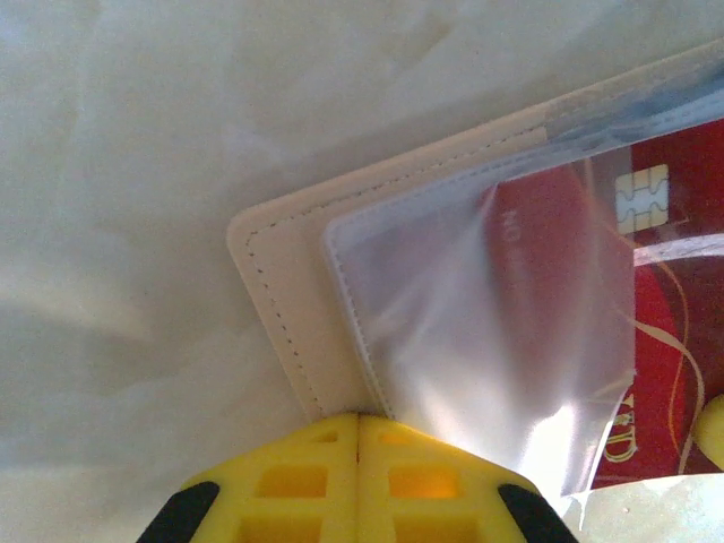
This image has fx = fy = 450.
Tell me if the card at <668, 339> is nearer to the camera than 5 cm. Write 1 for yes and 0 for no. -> 0
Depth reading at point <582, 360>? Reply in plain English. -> 9.8 cm, roughly.
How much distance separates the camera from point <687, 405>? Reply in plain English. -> The depth is 10.5 cm.
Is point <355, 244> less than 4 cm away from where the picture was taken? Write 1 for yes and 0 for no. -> 0
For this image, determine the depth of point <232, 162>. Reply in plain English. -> Close to 7.2 cm.
